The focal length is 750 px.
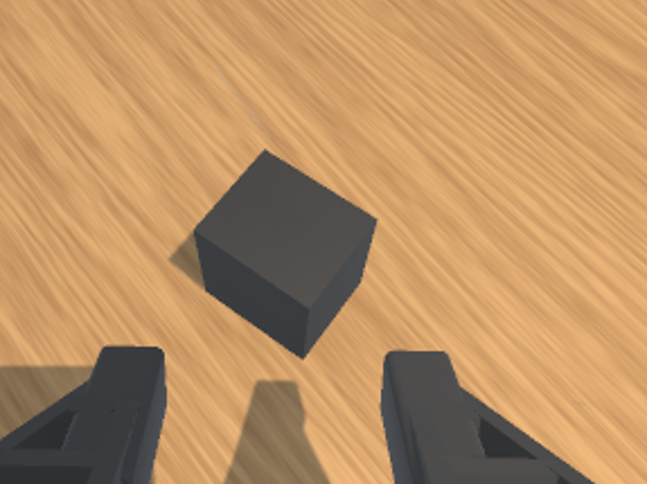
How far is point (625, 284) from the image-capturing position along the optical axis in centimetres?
20.5

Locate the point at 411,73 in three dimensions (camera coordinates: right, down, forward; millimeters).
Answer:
(27, -52, 232)

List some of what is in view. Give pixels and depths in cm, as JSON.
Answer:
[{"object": "block", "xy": [282, 251], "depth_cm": 16.4}]

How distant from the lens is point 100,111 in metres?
0.22

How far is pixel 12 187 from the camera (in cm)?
20.7

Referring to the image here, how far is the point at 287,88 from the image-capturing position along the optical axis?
0.745 ft

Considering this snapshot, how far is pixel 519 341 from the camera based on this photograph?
196 mm

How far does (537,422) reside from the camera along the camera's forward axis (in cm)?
18.8

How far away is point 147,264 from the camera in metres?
0.20

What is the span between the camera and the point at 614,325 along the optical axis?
0.656 feet
